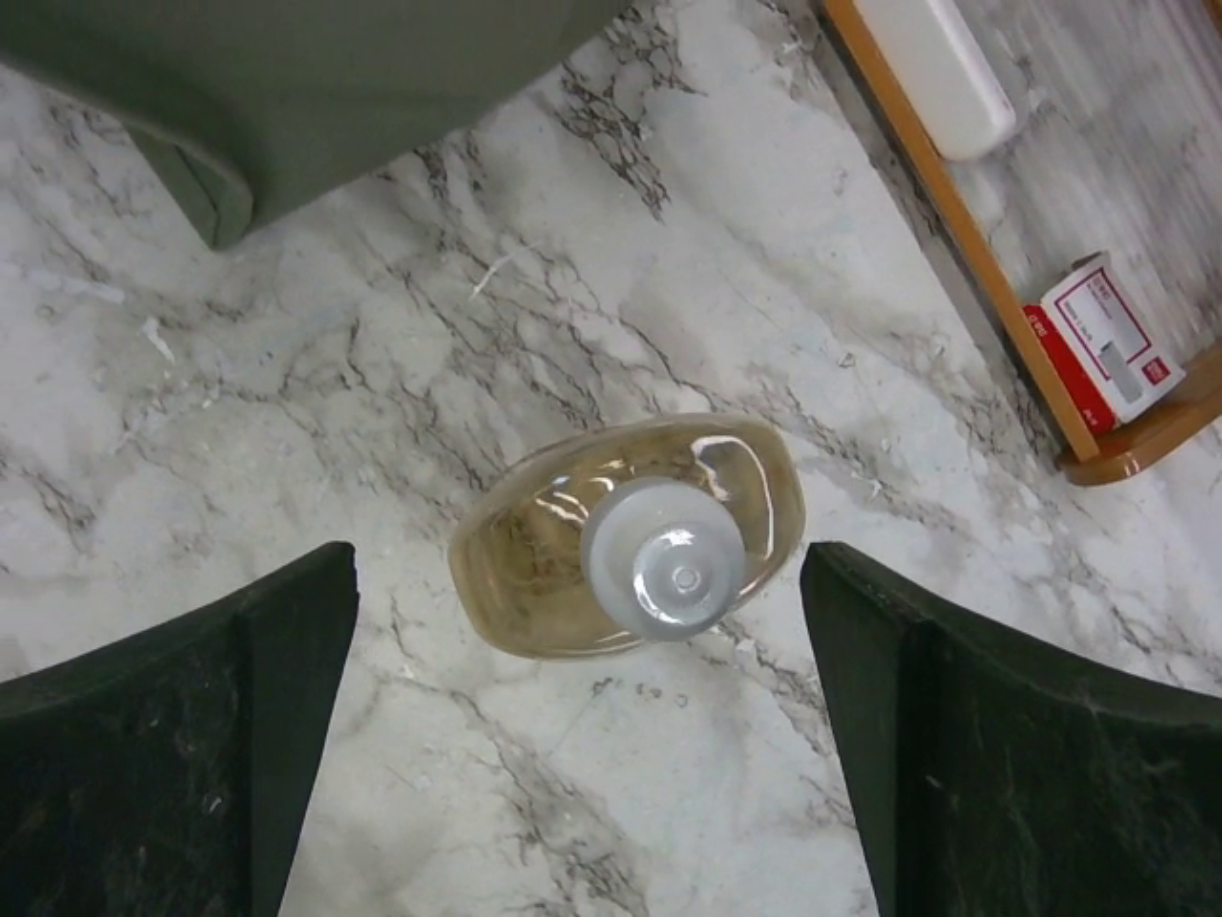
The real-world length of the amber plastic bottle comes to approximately 8.8 cm.
